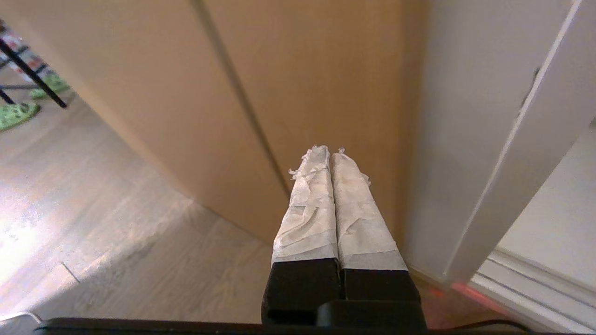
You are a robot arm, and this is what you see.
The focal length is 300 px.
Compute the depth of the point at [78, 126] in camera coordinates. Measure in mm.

That's 1586 mm.

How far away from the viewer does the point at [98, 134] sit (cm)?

Approximately 148.5 cm.

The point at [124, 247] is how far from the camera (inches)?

Approximately 39.6 in.

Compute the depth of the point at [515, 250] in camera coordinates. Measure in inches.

The camera is 25.3 in from the point at [515, 250].

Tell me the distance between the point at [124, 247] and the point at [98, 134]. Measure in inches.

approx 29.9 in

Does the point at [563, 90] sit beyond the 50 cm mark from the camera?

No.

